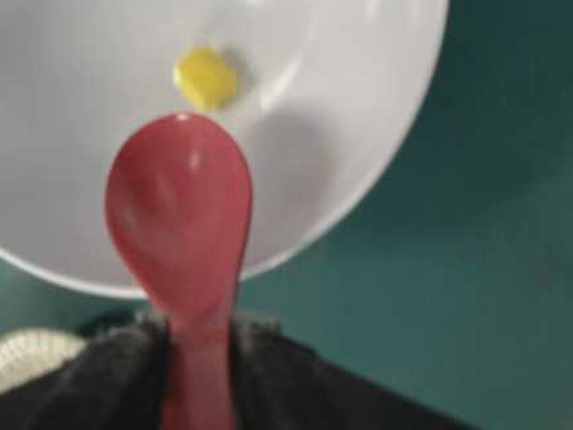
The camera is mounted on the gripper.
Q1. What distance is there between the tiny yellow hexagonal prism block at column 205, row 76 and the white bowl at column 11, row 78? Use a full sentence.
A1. The distance from the tiny yellow hexagonal prism block at column 205, row 76 to the white bowl at column 11, row 78 is 52 millimetres.

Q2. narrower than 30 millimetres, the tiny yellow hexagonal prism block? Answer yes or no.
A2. yes

